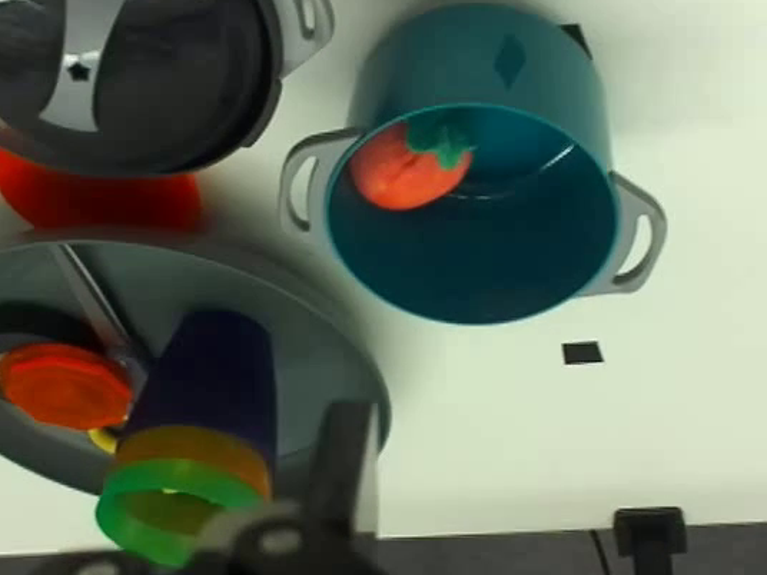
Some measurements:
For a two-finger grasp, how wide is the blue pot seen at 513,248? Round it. 14 centimetres
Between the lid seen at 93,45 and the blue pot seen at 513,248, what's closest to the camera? the lid
